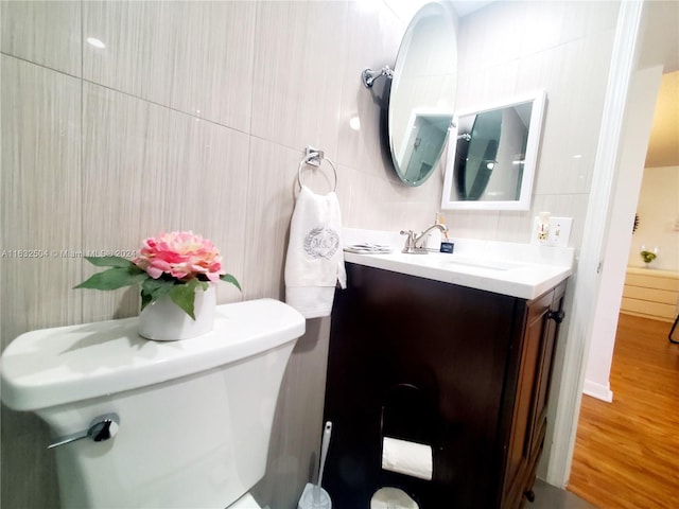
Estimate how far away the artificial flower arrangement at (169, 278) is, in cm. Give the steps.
Endpoints: (85, 259), (239, 283)
Actual span ≈ 25.4 cm
Apparent span = √((239 − 85)² + (283 − 259)²) = 156 px
Focal length ≈ 260 px
Depth = focal length × actual span ÷ apparent span = 260 × 25.4 ÷ 156 = 42.3 cm
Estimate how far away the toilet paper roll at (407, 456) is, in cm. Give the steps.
Endpoints: (381, 453), (433, 464)
Actual span ≈ 13.4 cm
Apparent span = √((433 − 381)² + (464 − 453)²) = 53 px
Depth = focal length × actual span ÷ apparent span = 260 × 13.4 ÷ 53 = 65.7 cm
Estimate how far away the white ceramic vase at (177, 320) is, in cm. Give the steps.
Endpoints: (138, 329), (216, 305)
Actual span ≈ 13.9 cm
Apparent span = √((216 − 138)² + (329 − 305)²) = 82 px
Depth = focal length × actual span ÷ apparent span = 260 × 13.9 ÷ 82 = 44.1 cm
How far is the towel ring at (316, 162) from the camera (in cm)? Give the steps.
Endpoints: (305, 148), (335, 192)
Actual span ≈ 16.1 cm
Apparent span = √((335 − 305)² + (192 − 148)²) = 53 px
Depth = focal length × actual span ÷ apparent span = 260 × 16.1 ÷ 53 = 79.0 cm
